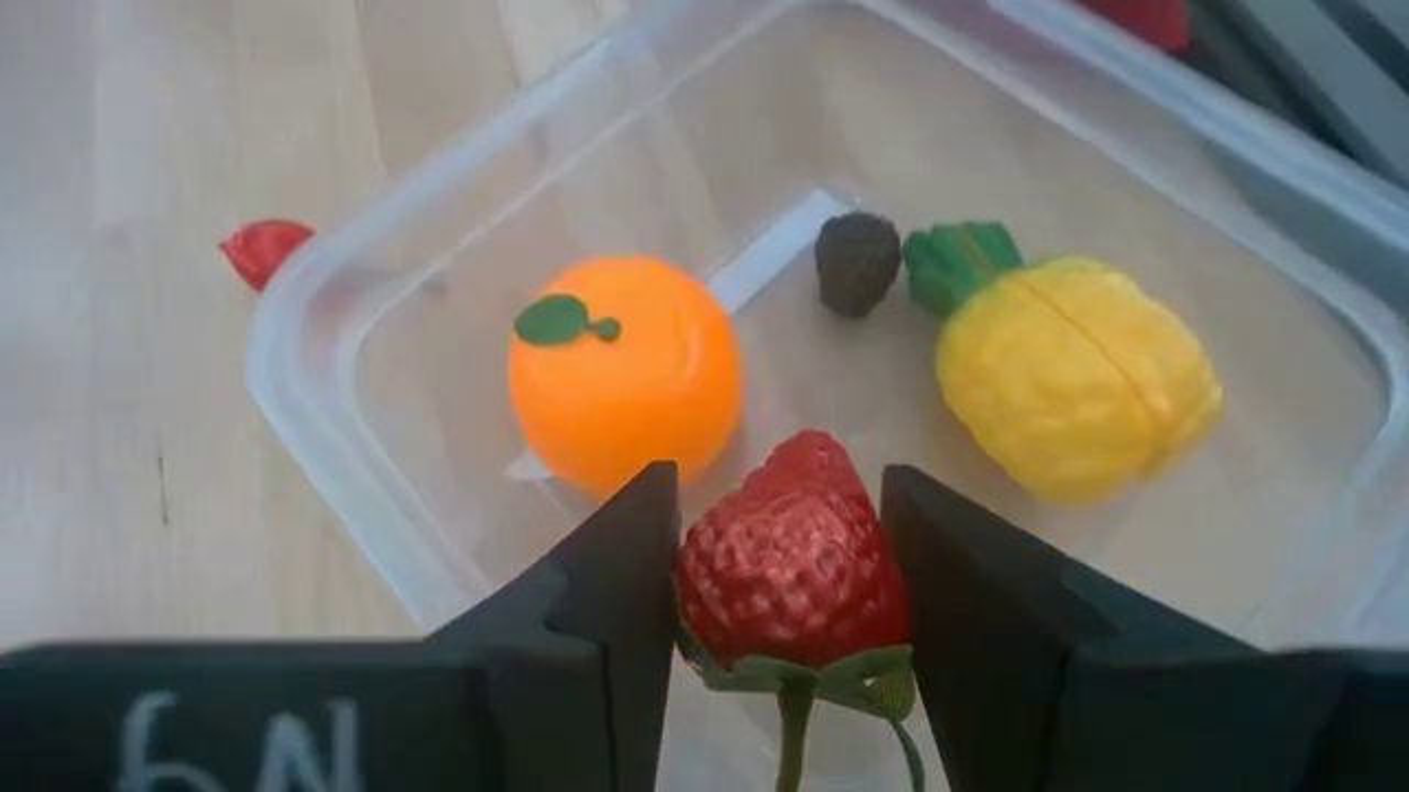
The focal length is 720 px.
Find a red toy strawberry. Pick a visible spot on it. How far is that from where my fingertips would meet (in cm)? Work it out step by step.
Where the fingertips would meet: pixel (772, 512), depth ≈ 10.9 cm
Red toy strawberry: pixel (789, 584), depth ≈ 8.3 cm
Ahead = object depth − fingertip depth = 8.3 − 10.9 = -2.6 cm
Right of the fingertips ≈ -0.1 cm
Down from the fingertips ≈ 0.4 cm
Distance = √(ahead² + right² + down²) = √((-2.6)² + (-0.1)² + 0.4²) = 2.6 cm
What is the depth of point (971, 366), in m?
0.163
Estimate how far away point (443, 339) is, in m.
0.204
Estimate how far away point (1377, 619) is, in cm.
16.5
